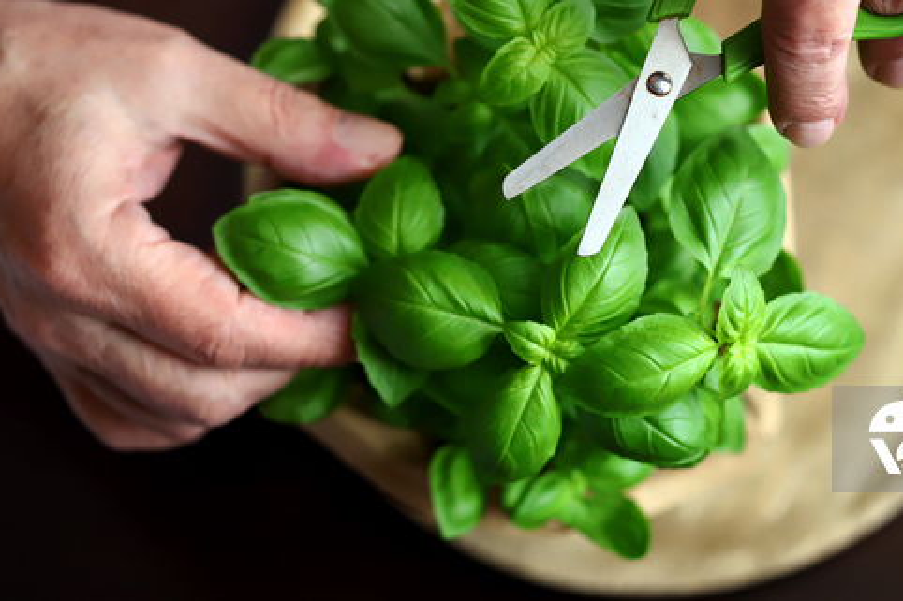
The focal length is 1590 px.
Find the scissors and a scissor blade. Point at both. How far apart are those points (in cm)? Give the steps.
Scissors: pixel (669, 49), depth ≈ 46.0 cm
Scissor blade: pixel (639, 130), depth ≈ 46.1 cm
Gap in the image plane ≈ 2.5 cm
Depth gap = 46.1 - 46.0 = 0.1 cm
Distance = √(gap in the image plane² + depth gap²) = √(2.5² + 0.1²) = 2.5 cm
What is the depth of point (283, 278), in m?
0.486
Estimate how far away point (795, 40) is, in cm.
42.7
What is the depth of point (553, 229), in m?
0.475
